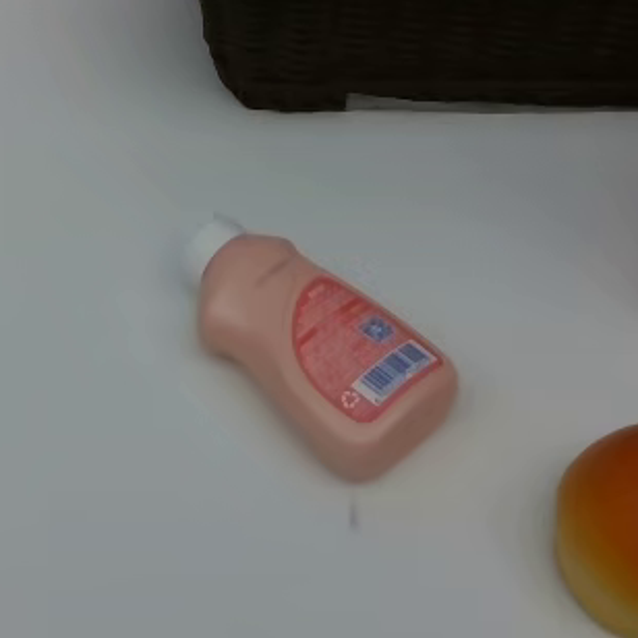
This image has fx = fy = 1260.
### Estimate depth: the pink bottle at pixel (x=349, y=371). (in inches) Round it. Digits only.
16

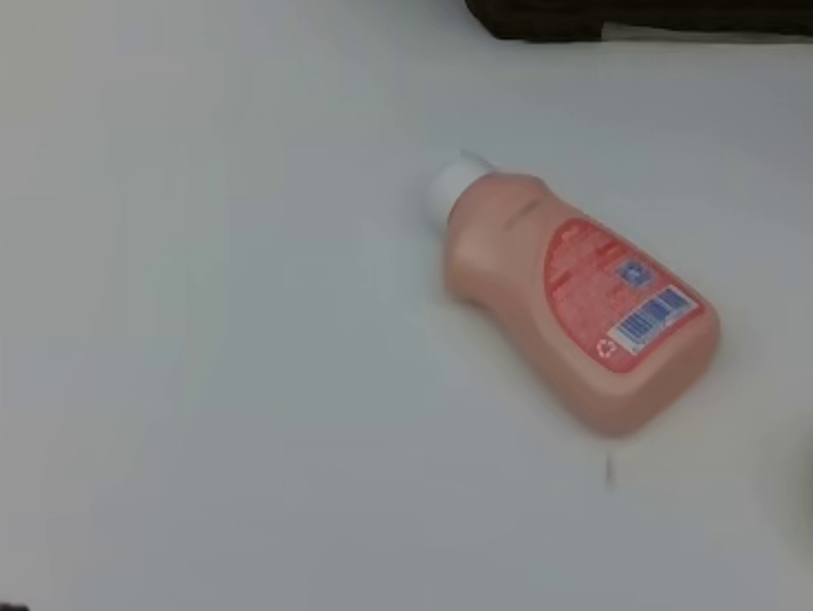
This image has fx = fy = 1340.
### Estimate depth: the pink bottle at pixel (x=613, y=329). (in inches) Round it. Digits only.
16

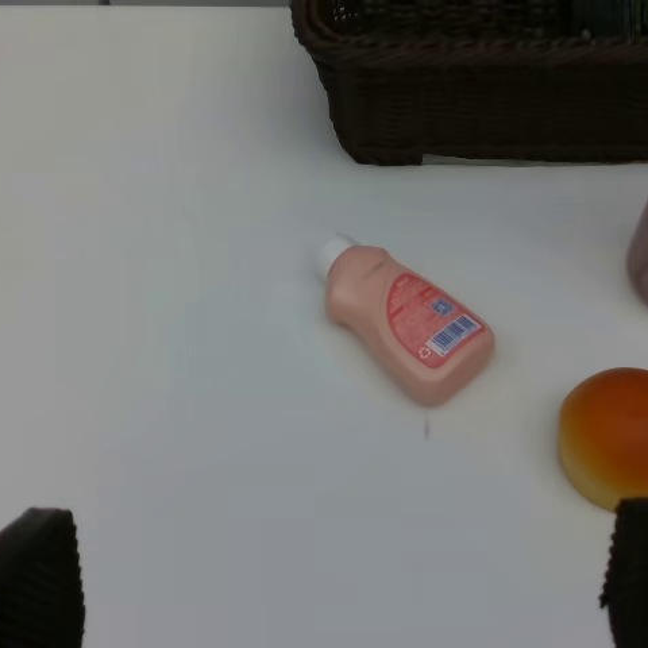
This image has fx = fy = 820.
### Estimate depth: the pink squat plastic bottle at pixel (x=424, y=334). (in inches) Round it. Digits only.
16

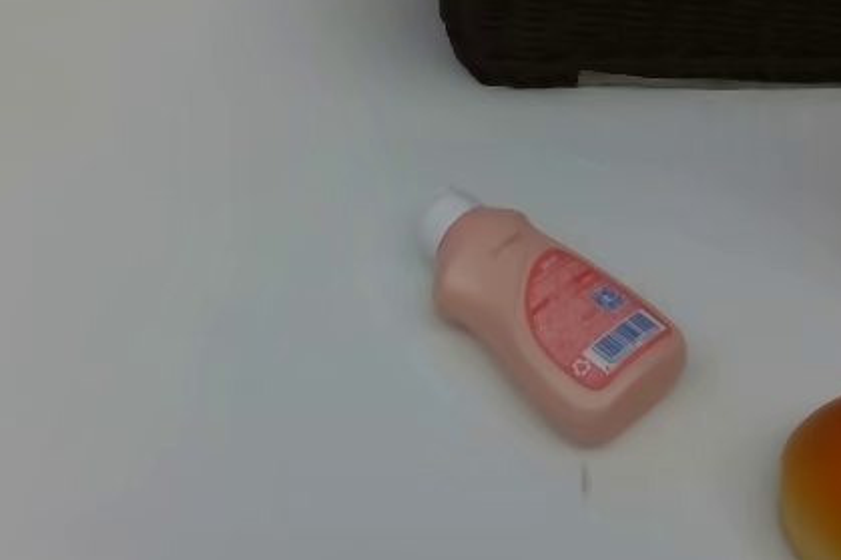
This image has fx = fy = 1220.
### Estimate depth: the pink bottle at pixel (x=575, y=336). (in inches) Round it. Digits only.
16

